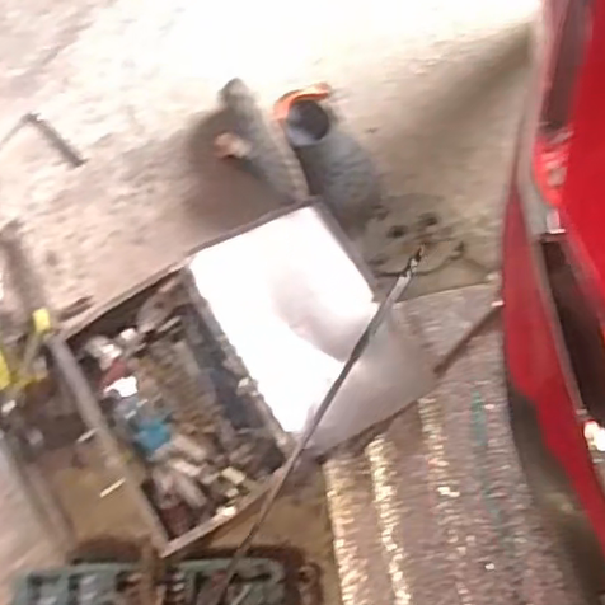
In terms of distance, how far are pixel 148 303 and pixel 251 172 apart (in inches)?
10.95

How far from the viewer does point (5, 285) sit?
1553 mm

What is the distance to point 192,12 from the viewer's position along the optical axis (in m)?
1.685

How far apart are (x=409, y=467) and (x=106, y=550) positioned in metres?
0.492

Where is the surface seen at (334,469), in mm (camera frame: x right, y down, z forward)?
(58, 264, 1343)

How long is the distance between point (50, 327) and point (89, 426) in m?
0.204

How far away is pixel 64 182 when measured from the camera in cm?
161.1

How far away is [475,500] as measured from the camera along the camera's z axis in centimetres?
127.8

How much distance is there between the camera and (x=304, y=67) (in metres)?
1.589

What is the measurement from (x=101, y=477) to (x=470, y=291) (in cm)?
65.3

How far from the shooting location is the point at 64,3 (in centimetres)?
172.6

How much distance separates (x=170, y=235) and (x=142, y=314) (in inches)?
6.56

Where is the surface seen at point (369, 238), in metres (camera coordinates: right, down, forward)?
(0.121, -0.111, 1.440)

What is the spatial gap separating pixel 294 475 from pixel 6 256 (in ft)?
2.190

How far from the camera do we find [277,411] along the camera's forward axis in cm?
128.6

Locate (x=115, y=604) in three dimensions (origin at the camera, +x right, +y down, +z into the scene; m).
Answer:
(-0.271, 0.452, 1.330)

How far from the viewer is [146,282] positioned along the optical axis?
1.440 metres

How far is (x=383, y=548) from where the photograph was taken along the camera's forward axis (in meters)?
1.298
